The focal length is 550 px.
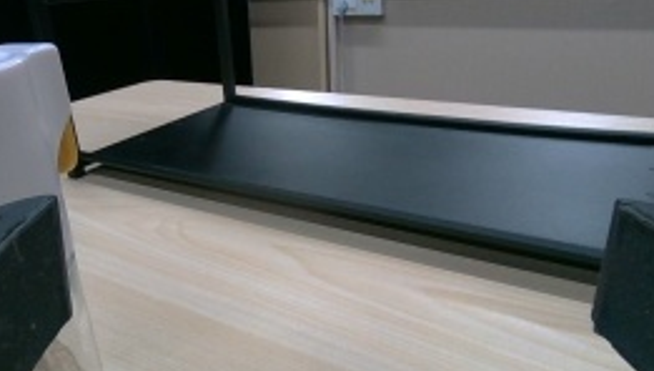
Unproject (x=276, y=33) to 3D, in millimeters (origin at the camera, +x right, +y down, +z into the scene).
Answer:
(-140, -416, 1483)

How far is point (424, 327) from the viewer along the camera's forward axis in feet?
0.620

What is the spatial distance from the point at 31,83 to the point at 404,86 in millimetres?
1395

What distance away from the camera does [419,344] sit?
18.1cm

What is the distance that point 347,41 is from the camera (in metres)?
1.432

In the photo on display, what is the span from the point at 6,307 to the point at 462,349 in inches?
5.86

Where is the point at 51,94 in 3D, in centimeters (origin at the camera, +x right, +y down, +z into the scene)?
(-4.6, -1.5, 8.6)

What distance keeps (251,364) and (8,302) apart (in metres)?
0.125

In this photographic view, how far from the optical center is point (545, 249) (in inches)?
8.70

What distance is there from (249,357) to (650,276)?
0.430 feet

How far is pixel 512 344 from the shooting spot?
7.03 inches

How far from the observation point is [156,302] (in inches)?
8.28

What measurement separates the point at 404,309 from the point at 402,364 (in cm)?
3.0

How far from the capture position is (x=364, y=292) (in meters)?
0.212

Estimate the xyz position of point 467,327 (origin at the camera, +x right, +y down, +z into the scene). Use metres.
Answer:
(0.046, 0.047, 0.188)

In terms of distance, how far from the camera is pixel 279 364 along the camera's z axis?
172 millimetres

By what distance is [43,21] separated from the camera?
0.269m

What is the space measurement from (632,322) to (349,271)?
155mm
